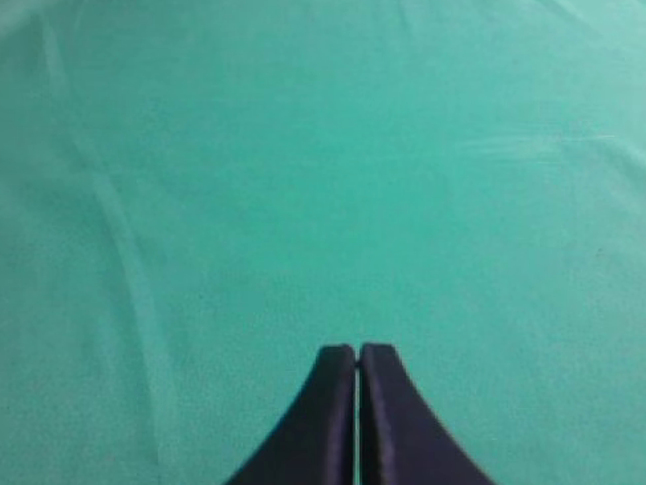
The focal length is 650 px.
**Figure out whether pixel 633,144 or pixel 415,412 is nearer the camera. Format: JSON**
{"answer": "pixel 415,412"}

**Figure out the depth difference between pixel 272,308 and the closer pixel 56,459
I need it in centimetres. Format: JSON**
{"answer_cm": 4.1}

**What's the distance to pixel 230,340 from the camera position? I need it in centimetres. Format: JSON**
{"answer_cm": 29.4}

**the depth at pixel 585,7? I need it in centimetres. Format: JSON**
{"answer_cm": 49.3}

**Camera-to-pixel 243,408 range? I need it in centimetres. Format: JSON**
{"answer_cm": 27.0}

